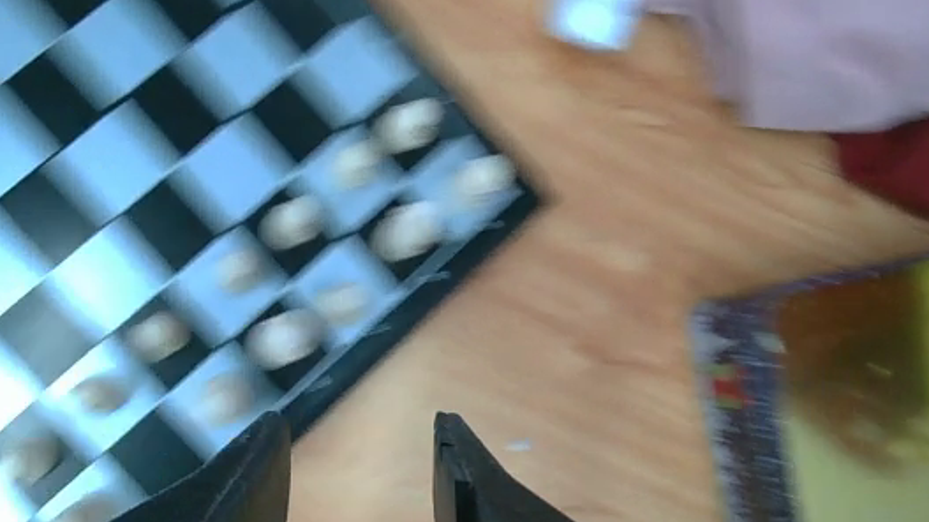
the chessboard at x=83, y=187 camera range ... 28.5 cm
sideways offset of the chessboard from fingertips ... 11.1 cm left
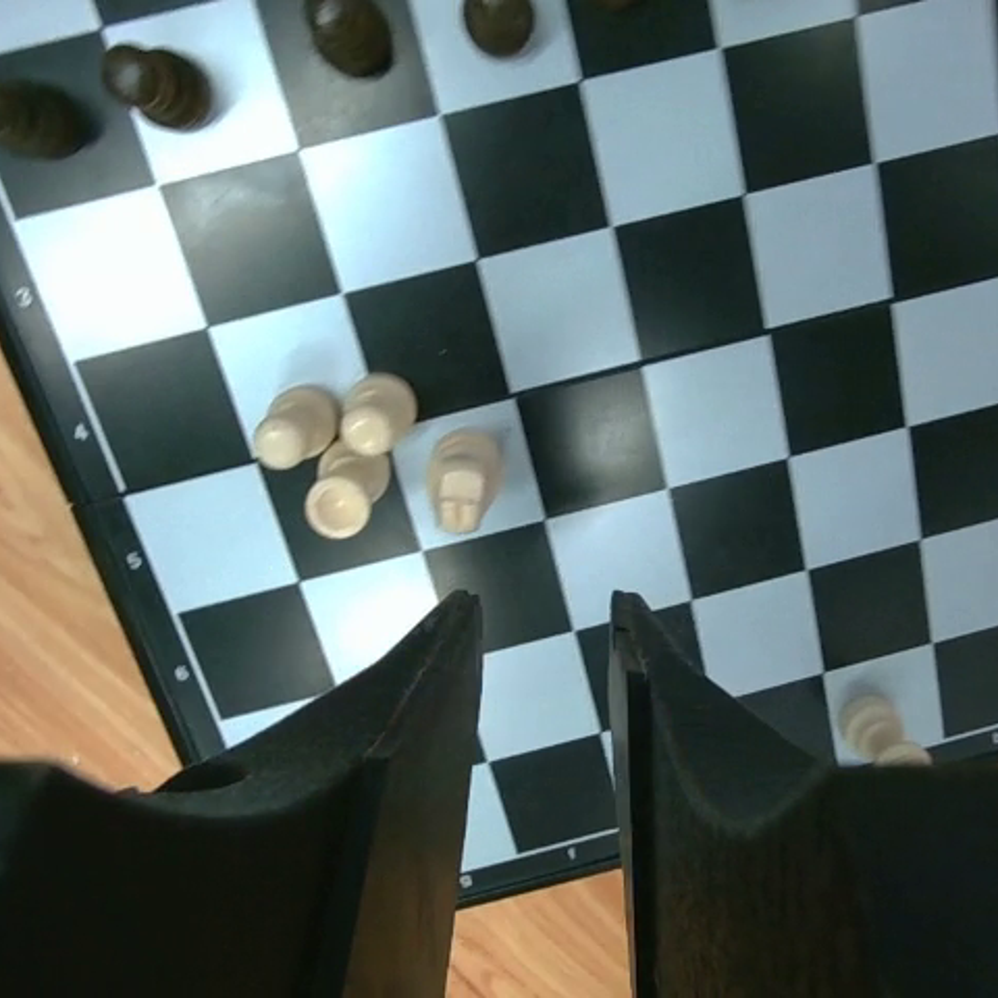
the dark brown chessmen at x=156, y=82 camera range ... 16.6 cm
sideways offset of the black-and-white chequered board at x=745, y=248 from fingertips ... 4.4 cm right
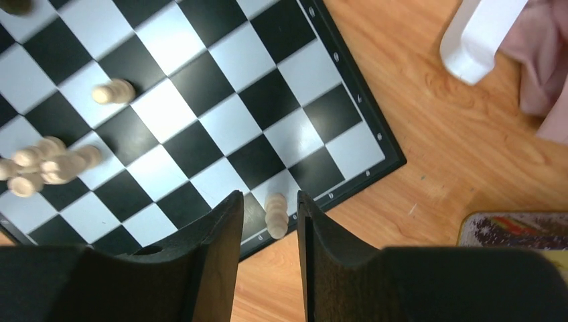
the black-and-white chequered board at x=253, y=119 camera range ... 19.6 cm
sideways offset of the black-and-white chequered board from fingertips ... 1.3 cm left
